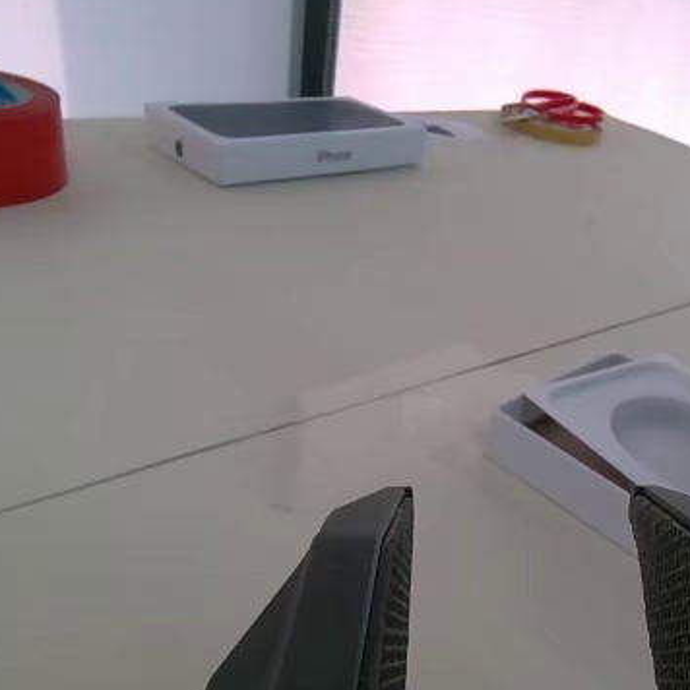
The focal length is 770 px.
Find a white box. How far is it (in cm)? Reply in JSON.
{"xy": [233, 142], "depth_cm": 49.3}
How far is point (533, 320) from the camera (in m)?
0.416
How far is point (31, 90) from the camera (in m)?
0.456
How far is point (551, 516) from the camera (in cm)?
27.9
